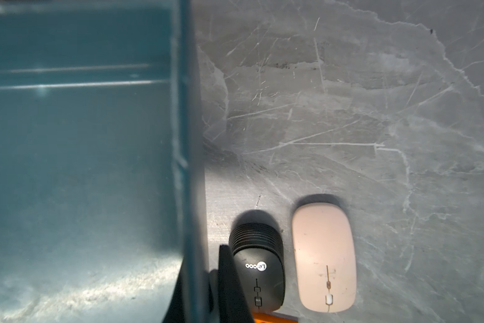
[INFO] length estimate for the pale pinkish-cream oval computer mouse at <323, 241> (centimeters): 10.9
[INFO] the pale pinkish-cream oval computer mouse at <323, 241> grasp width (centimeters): 5.6
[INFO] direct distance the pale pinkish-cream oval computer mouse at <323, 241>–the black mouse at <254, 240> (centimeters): 6.7
